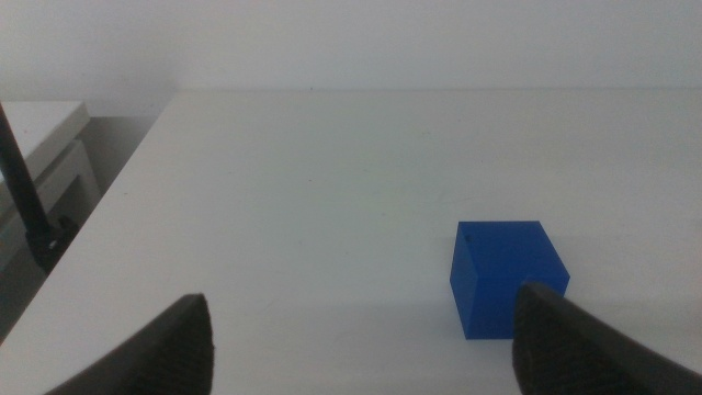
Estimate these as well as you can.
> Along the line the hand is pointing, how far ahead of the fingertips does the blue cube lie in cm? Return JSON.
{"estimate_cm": 14.8}
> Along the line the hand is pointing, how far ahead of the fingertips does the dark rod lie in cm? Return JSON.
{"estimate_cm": 29.7}
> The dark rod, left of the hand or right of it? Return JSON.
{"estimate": "left"}
